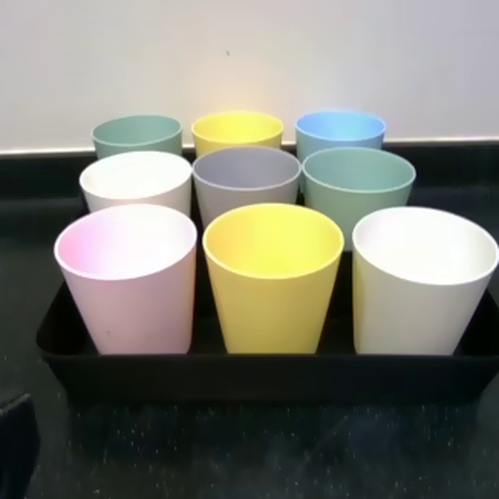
For the pink cup to be centred across the width of the image, it must move to the right.
Moving the pink cup over to the tray at (273, 377) requires a horizontal shift in the frame to the right.
Considering only the image's vertical axis, the way the tray at (273, 377) lies from the pink cup is down.
